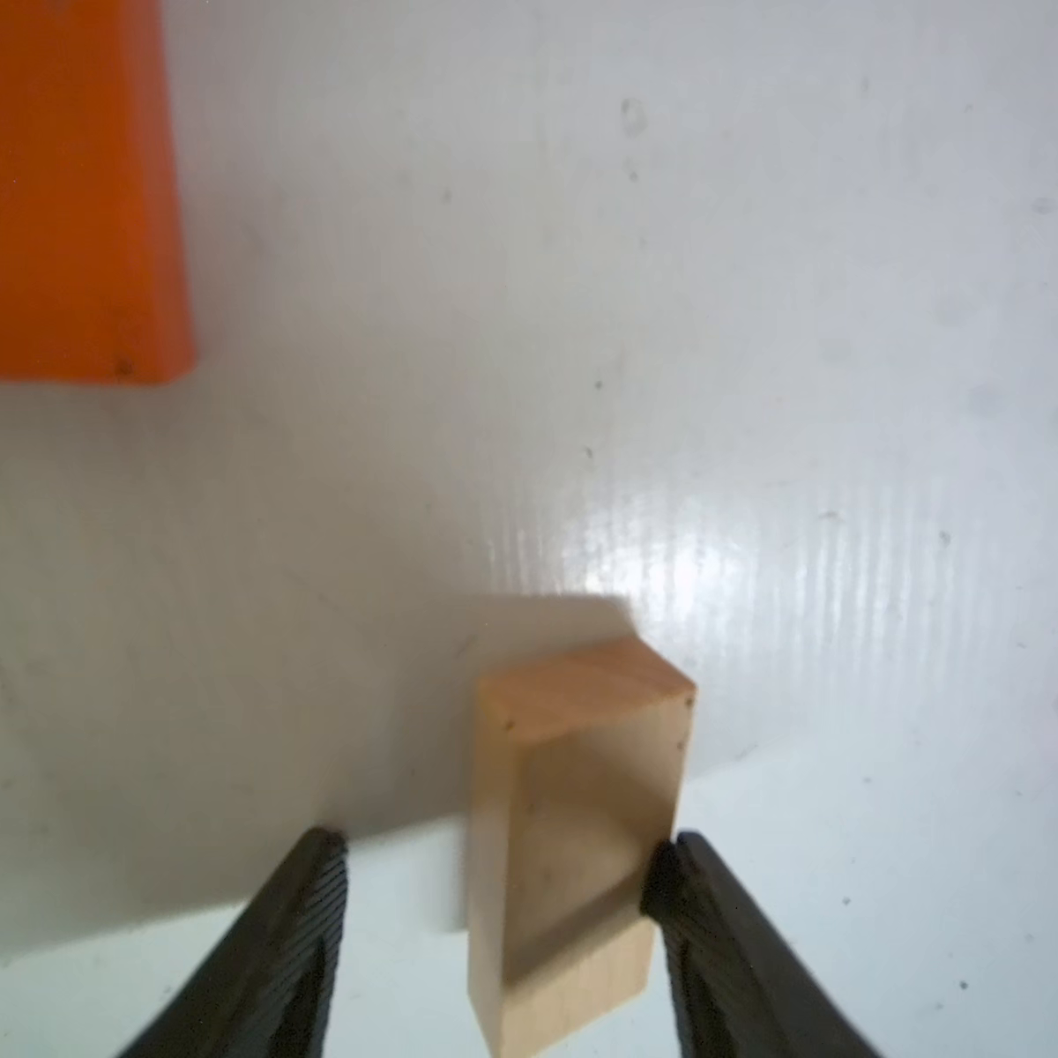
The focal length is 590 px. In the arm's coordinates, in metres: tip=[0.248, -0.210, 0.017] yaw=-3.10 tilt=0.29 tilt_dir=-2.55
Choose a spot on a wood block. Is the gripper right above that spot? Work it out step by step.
Wood block: pixel (577, 823)
Where the gripper would land: (504, 859)
Gap right in the image ≈ 0.008 m
Gap up in the image ≈ 0.015 m
Image right, in the arm's axes = (cos(yaw), sin(yaw)) = (cos(-3.10), sin(-3.10)) = (-0.999, -0.042)
Image up, in the arm's axes = (-sin(yaw), cos(yaw)) = (0.042, -0.999)
Move = gap right * image right + gap up * image up = 0.008 * (-0.999, -0.042) + 0.015 * (0.042, -0.999) = (-0.007, -0.015) m
Goal = tip + move = (0.248, -0.210) + (-0.007, -0.015) = (0.241, -0.225) m
Distance to move = sqrt((-0.007)^2 + (-0.015)^2) = 0.017 m
Lined up (within 0.02 m)? 0.017 < 0.02, so yes
